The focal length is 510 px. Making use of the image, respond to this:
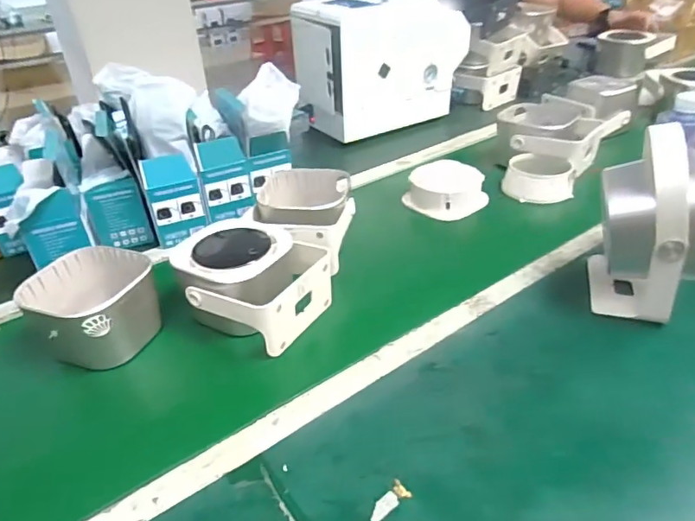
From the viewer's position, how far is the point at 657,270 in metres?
0.617

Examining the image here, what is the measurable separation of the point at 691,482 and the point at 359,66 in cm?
98.6

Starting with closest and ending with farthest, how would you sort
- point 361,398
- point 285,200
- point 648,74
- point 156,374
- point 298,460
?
point 298,460 < point 361,398 < point 156,374 < point 285,200 < point 648,74

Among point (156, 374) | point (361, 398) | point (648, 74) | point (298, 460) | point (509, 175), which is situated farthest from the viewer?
point (648, 74)

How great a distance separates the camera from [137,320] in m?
0.663

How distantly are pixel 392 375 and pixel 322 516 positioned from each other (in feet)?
0.635

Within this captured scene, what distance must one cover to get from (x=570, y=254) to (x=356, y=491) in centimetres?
53.1

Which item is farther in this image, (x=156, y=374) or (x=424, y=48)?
(x=424, y=48)

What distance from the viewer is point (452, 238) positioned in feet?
3.470

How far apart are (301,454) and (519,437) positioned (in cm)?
23.3

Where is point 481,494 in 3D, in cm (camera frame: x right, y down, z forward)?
(12.9, 22.6, 47.5)

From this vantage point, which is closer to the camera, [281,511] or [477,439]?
[281,511]

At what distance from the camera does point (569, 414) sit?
0.569m

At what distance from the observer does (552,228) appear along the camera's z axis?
100.3cm

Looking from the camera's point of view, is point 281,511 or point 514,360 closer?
point 281,511

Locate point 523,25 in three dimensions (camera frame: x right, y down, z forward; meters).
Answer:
(0.481, -0.640, 1.456)

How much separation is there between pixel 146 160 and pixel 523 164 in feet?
2.273

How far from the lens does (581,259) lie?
790 mm

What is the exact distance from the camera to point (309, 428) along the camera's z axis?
540mm

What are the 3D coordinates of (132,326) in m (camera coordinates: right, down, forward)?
(-0.283, 0.087, 0.656)

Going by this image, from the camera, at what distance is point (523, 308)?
2.275 ft

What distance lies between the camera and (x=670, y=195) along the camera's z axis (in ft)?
1.872

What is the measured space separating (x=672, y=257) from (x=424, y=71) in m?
0.835
